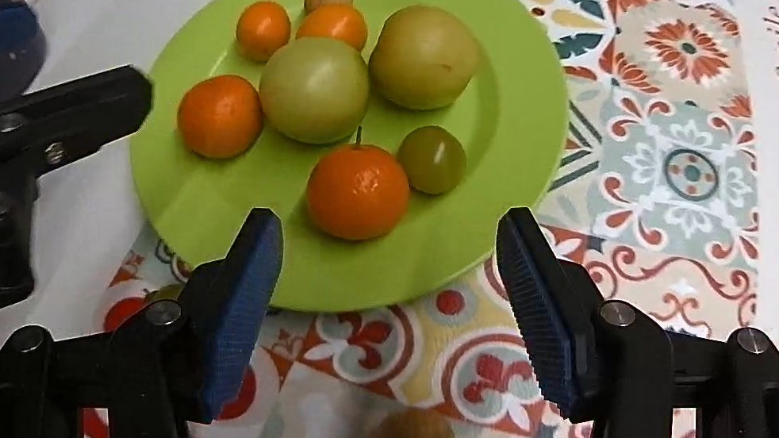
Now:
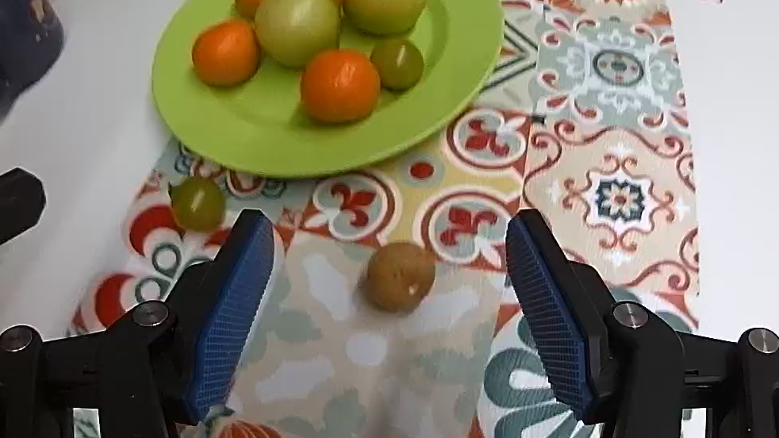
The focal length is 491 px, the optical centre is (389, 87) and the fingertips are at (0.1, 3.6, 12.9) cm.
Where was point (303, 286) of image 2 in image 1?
[298, 431]
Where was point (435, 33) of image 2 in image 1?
[481, 112]
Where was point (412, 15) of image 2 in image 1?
[454, 91]
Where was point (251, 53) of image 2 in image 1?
[252, 121]
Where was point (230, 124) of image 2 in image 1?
[218, 213]
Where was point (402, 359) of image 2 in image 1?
out of view
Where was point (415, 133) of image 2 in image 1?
[447, 272]
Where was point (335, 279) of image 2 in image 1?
[337, 428]
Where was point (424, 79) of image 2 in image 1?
[463, 181]
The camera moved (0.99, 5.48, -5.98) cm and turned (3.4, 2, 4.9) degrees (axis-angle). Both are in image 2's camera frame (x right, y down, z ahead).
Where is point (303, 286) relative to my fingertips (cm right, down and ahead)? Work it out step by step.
Match in image 1: (298, 431)
Lens distortion: too large to triangulate
Depth ≈ 20.3 cm
Right of the camera ≈ -3.8 cm
Down from the camera ≈ 8.8 cm
From the fingertips = (right, down, depth) − fingertips = (-3.8, 8.8, 20.3) − (0.1, 3.6, 12.9) = (-3.9, 5.2, 7.4) cm
Between the fingers? no
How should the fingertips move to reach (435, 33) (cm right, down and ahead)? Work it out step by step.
Match in image 1: (481, 112)
Lens distortion: small
Without the rotation = (481, 112) rotated by (-3.4, -2, -4.9) degrees = (467, 134)
Shift in y = 134 − 33 = 101 px
Pixels from centre = 134 − 87 = 47 px
Depth = (focal length × move down − pixels from centre × move ahead) / shift = (491 × 5.48 − 47 × (-5.98)) / 101 = (2690.68 − (-281.06)) / 101 = 2971.74 / 101 = 29.4 cm
Right of the camera = (x − centre x) × depth / focal length = (435 − 389) × 29.4 / 491 = 2.8 cm
Down from the camera = (y − centre y) × depth / focal length = (33 − 87) × 29.4 / 491 = -3.2 cm
From the fingertips = (right, down, depth) − fingertips = (2.8, -3.2, 29.4) − (0.1, 3.6, 12.9) = (2.7, -6.8, 16.5) cm
Between the fingers? no
